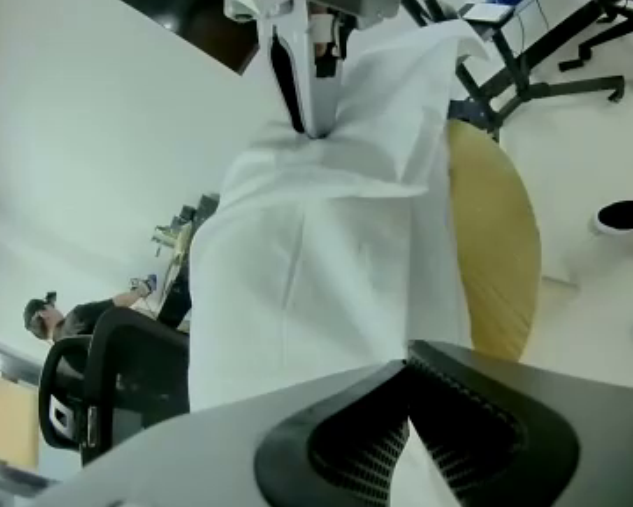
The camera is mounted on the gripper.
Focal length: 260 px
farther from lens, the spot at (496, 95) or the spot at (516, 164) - The spot at (496, 95).
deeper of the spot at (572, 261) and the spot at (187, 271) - The spot at (187, 271).
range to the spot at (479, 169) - 24.6 cm.
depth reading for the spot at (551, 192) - 69.6 cm.
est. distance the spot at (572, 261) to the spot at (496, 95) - 93.3 cm.
